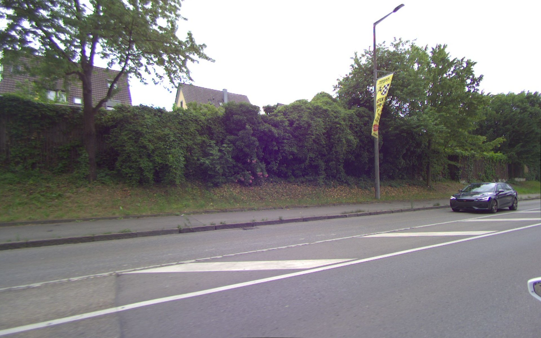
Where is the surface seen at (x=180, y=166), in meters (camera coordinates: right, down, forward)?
(-4.44, -0.20, 13.32)

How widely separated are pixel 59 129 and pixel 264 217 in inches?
387

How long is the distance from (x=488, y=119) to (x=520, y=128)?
3.48 metres

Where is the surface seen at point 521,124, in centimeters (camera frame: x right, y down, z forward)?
(3008, -545, 3357)

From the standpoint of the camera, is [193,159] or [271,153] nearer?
[193,159]

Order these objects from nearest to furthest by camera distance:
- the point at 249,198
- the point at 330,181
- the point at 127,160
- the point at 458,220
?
the point at 458,220 → the point at 127,160 → the point at 249,198 → the point at 330,181

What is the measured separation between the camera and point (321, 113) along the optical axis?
16.6 meters

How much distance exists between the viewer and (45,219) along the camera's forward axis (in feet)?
28.3

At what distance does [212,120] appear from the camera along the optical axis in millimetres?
14181

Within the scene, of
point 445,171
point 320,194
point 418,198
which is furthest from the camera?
point 445,171

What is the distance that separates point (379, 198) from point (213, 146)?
10569 millimetres

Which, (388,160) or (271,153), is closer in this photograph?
(271,153)

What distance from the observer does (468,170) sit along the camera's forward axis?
2930 cm

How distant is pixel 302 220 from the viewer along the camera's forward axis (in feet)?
33.8

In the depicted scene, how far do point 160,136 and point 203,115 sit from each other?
2426 mm

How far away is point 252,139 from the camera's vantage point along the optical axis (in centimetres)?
1405

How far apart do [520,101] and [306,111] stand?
36.6 m

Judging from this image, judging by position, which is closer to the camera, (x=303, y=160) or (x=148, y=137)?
(x=148, y=137)

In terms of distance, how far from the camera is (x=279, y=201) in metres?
13.6

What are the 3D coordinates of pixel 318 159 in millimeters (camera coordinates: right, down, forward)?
(2750, -651, 16653)

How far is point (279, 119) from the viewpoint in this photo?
50.0ft

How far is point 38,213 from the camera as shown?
8980 millimetres

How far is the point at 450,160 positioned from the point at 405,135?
6.26 m
